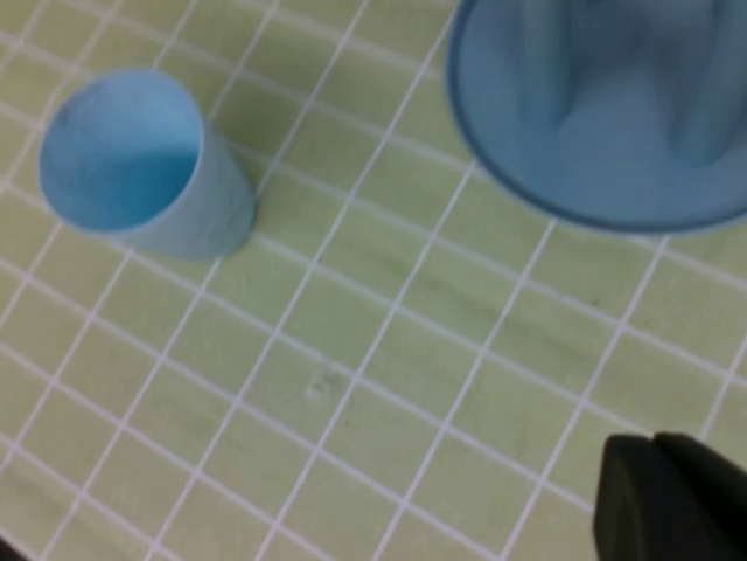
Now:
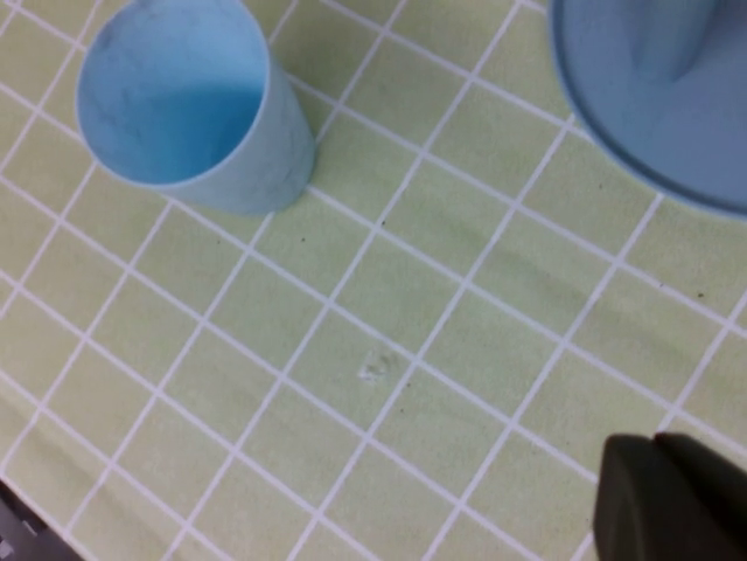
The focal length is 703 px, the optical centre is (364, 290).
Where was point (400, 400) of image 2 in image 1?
[344, 414]
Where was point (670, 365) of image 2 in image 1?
[572, 363]
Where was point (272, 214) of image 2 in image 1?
[220, 259]
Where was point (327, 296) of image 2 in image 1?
[273, 327]
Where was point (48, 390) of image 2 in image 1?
[20, 431]
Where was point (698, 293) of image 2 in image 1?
[593, 301]
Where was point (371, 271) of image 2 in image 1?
[312, 302]
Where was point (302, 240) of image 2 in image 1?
[250, 279]
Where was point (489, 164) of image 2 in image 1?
[408, 203]
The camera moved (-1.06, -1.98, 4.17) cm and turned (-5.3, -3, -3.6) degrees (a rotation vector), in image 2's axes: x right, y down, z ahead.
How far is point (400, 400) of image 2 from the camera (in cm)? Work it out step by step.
Match in image 1: (344, 414)
Lens distortion: small
Without the rotation = (344, 414) rotated by (5.3, 3, 3.6) degrees = (375, 348)
Shift in y = 348 - 400 = -52 px
Pixels from centre = 348 - 290 = 58 px
Depth = (focal length * move down - pixels from centre * move ahead) / shift = (703 * (-1.98) - 58 * 4.17) / (-52) = (-1391.94 - 241.86) / (-52) = -1633.8 / (-52) = 31.4 cm
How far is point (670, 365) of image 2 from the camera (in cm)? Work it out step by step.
Match in image 1: (572, 363)
Lens distortion: small
Without the rotation = (572, 363) rotated by (5.3, 3, 3.6) degrees = (608, 313)
Shift in x = 608 - 670 = -62 px
Pixels from centre = 608 - 364 = 244 px
Depth = (focal length * move right - pixels from centre * move ahead) / shift = (703 * (-1.06) - 244 * 4.17) / (-62) = (-745.18 - 1017.48) / (-62) = -1762.66 / (-62) = 28.4 cm
